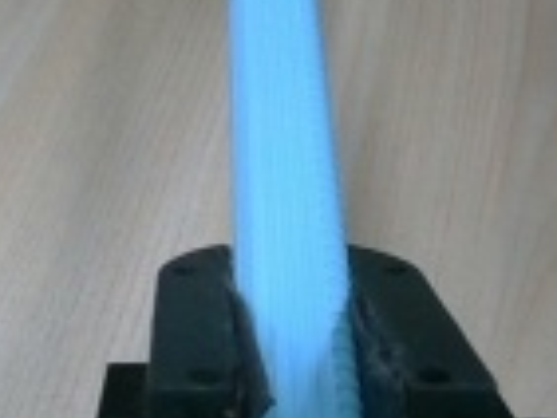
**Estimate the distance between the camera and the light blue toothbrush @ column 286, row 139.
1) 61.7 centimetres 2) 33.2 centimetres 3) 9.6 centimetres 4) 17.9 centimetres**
3)

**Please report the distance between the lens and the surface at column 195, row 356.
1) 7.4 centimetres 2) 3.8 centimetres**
1)

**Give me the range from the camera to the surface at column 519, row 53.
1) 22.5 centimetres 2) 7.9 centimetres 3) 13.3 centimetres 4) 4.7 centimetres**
1)

